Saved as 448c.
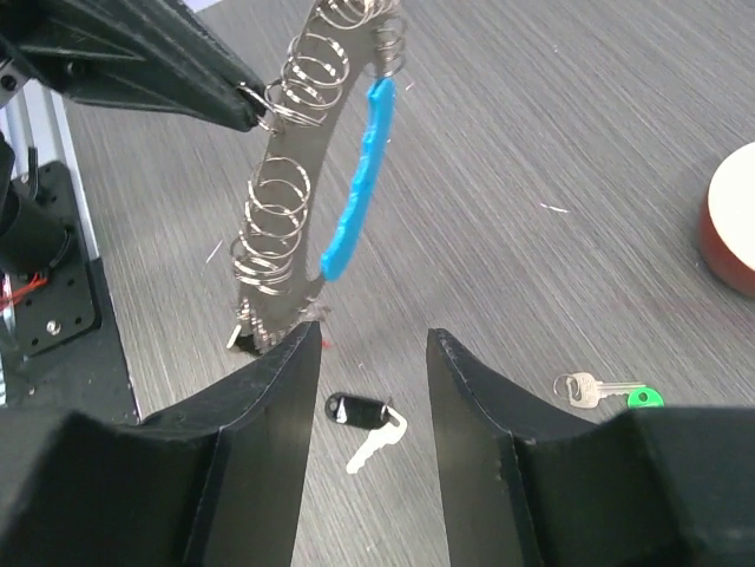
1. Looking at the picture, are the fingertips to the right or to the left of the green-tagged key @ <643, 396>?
left
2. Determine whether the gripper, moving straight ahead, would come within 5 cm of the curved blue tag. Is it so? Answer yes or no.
yes
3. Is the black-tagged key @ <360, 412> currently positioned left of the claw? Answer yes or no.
yes
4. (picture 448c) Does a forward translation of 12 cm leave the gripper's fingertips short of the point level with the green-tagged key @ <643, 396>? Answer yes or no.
no
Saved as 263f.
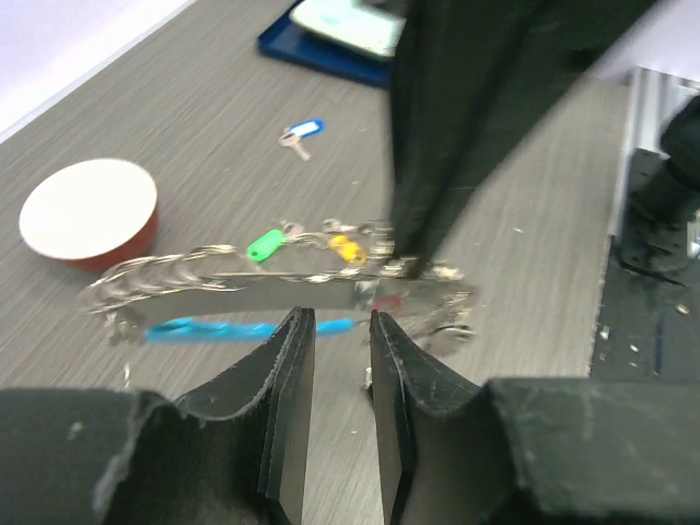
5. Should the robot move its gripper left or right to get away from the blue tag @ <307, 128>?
right
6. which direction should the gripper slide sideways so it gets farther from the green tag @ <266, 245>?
right
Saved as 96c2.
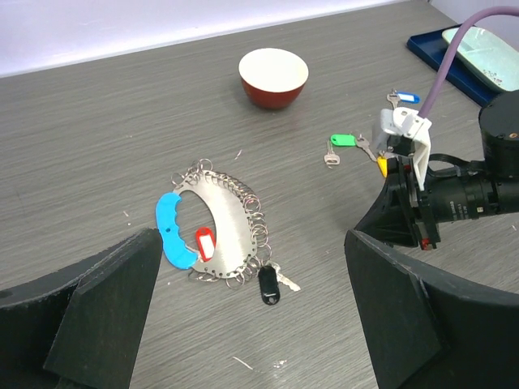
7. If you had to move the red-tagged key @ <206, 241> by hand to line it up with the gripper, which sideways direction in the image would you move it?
right
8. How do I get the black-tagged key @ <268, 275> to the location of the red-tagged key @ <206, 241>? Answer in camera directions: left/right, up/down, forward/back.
7.8 cm left, 4.0 cm up, 1.8 cm forward
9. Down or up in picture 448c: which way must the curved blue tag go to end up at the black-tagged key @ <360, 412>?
down
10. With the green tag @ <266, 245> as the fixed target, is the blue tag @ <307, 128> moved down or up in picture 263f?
down
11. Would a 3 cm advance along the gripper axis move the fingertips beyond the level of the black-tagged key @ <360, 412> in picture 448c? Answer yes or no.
no
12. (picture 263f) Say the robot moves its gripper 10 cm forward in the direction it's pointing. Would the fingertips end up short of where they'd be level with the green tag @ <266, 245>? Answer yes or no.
yes
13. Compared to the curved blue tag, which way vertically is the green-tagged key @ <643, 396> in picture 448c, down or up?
down
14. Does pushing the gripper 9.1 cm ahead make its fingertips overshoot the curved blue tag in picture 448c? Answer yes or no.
no
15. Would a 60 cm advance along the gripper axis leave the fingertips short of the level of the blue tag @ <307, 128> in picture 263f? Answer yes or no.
no
